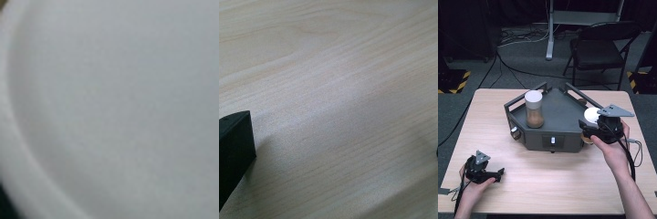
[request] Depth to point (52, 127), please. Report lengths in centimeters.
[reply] 7.2 cm.
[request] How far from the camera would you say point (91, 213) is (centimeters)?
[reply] 6.4 cm.
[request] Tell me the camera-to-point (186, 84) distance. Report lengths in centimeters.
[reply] 7.4 cm.
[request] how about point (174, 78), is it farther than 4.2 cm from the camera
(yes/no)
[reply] Yes.
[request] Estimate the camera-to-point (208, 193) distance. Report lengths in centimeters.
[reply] 6.4 cm.
